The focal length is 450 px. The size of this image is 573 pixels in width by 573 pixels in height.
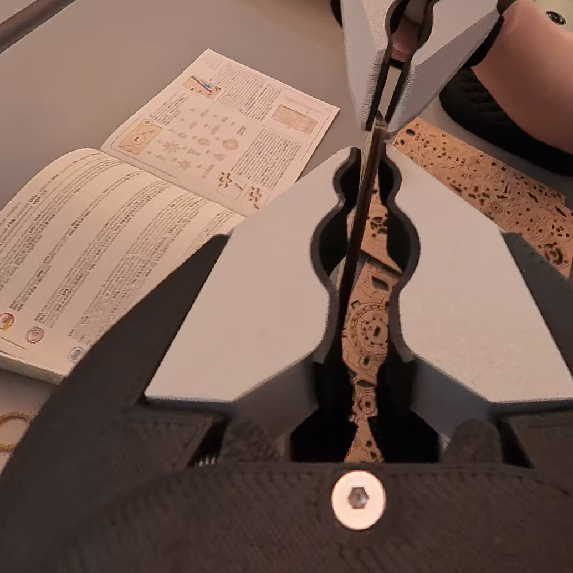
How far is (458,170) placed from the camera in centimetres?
39.5

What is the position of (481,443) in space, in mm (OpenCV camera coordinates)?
(26, 20, 60)

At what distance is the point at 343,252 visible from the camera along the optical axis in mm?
110

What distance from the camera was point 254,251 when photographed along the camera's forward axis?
95 millimetres

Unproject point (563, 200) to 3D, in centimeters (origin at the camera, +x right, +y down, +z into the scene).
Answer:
(27.7, -8.2, 39.8)

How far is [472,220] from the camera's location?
9.2 centimetres

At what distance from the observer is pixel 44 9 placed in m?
0.413

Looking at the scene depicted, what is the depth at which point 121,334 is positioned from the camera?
0.084m

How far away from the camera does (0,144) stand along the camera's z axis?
1.155ft

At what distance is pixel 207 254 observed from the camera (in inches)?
3.80

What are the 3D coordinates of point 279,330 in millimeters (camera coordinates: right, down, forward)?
(0, 7, 80)

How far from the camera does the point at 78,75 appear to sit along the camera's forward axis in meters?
0.387
